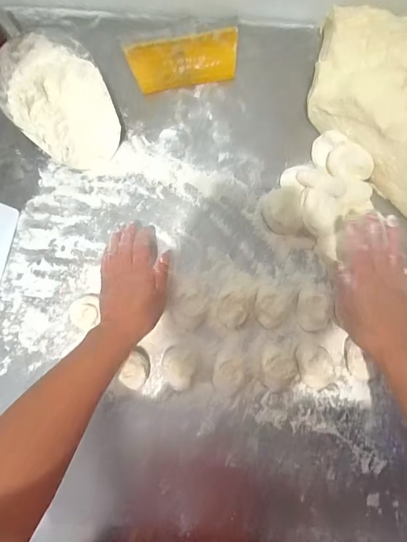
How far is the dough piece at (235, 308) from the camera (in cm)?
47.9
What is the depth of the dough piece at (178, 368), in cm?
46.7
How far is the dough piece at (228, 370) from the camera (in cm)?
46.2
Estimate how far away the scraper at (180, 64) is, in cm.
58.2
